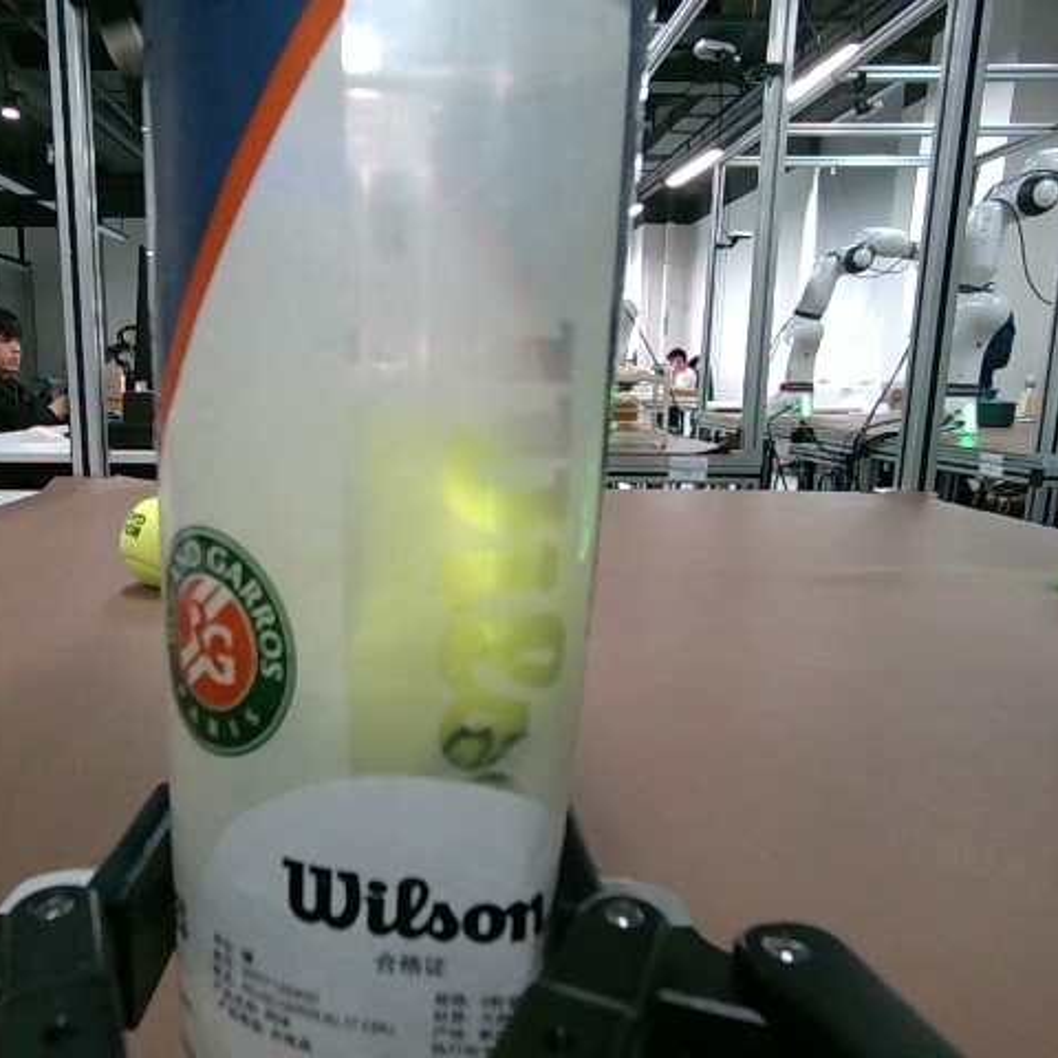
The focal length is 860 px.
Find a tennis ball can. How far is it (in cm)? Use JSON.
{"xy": [391, 177], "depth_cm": 9.1}
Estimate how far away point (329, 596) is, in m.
0.103
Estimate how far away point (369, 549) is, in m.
0.101
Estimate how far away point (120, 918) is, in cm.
12.4
